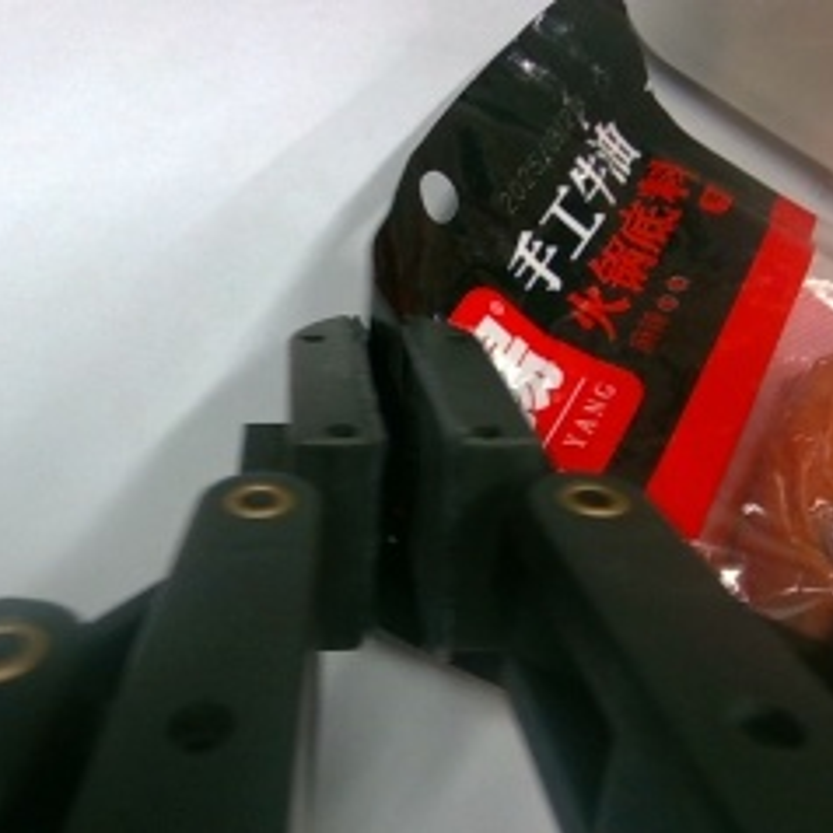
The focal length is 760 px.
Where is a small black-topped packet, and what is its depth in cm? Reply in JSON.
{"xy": [579, 236], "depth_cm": 10.7}
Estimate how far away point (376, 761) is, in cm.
10.0
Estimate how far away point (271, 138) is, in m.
0.142
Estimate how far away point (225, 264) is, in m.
0.129
